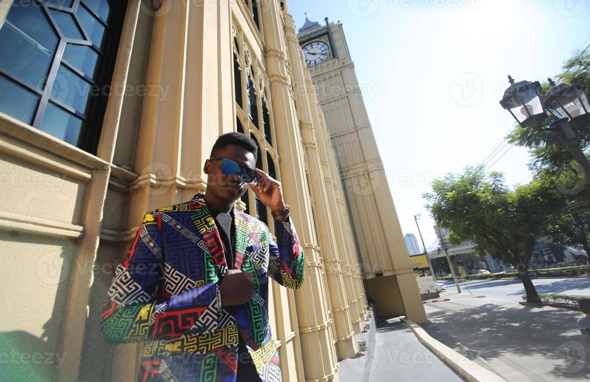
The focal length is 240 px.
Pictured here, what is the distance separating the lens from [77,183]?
1.79m

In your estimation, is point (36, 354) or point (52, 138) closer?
point (36, 354)

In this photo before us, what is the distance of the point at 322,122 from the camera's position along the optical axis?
55.2 feet

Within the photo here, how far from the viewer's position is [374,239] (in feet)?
63.1

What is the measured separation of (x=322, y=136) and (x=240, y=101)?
32.2 ft

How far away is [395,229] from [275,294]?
660 inches

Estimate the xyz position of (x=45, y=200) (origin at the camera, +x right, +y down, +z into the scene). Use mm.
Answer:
(-1601, 59, 1565)

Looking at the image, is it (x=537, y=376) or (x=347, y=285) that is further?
(x=347, y=285)

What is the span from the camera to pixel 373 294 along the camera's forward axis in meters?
21.2

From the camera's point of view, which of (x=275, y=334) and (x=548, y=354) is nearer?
(x=275, y=334)

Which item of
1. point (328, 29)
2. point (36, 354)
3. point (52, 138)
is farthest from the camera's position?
point (328, 29)

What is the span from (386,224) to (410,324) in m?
7.43

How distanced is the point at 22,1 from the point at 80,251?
190 cm

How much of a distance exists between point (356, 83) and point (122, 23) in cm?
2414

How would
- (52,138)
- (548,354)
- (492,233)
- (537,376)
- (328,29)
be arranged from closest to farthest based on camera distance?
(52,138) → (537,376) → (548,354) → (492,233) → (328,29)

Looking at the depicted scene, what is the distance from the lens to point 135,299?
111 cm

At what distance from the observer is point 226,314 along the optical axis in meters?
1.22

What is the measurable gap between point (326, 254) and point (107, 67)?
7.87 meters

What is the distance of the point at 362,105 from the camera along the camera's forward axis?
22891 mm

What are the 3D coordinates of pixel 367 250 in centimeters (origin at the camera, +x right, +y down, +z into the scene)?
(573, 472, 1938)

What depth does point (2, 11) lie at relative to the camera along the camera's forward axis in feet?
5.03

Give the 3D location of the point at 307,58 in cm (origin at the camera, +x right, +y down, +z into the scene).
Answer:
(134, -1463, 2697)

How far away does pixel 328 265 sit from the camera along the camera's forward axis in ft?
28.1
